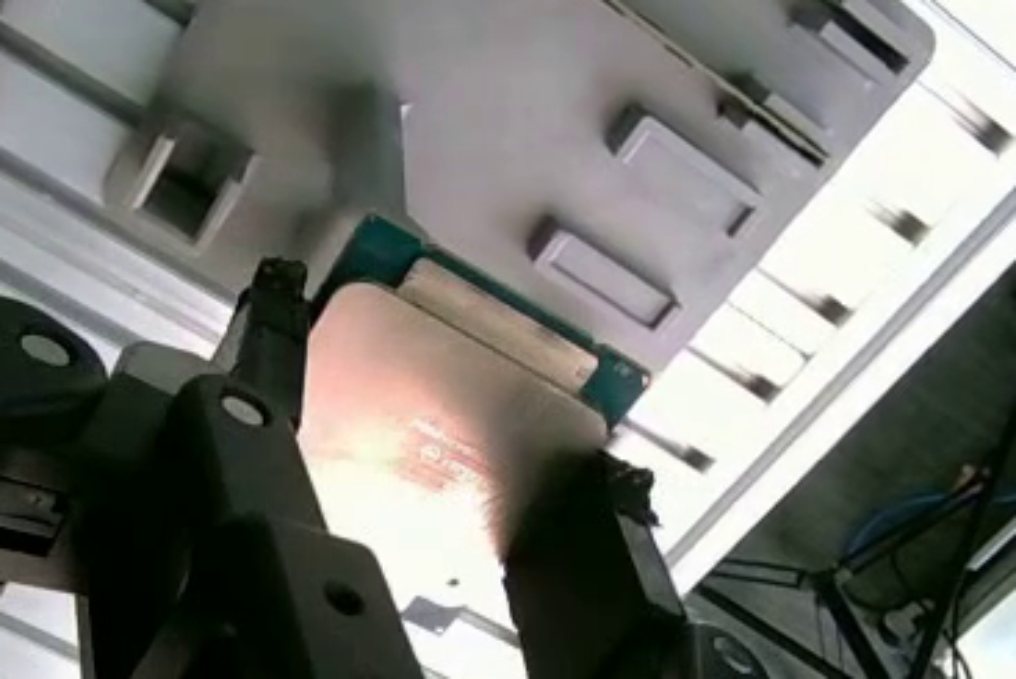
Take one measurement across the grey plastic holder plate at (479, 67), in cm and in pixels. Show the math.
Physical span ≈ 23.4 cm
Edges: (198, 15), (862, 138)
Apparent span = sqrt((862 - 198)^2 + (138 - 15)^2) = 675 px
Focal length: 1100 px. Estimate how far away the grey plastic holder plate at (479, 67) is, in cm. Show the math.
Distance from the camera = focal length * physical span / apparent span = 1100 * 23.4 / 675 = 38.1 cm
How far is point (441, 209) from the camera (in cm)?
40.0
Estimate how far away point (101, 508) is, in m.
0.11
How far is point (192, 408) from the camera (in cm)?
10.7
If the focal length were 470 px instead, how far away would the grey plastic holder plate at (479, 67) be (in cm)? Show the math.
Distance from the camera = focal length * physical span / apparent span = 470 * 23.4 / 675 = 16.3 cm
